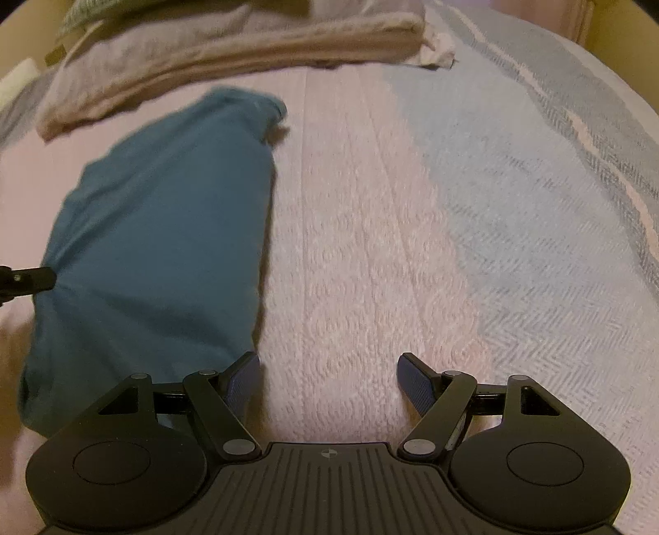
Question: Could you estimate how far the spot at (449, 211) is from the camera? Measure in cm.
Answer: 20.4

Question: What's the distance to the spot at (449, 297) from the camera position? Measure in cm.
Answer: 17.2

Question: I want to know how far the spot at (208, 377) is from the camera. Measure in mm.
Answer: 88

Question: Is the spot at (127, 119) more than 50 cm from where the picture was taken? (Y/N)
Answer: N

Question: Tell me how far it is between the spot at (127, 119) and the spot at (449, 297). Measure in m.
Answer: 0.460

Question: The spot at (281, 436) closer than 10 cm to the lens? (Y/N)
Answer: N

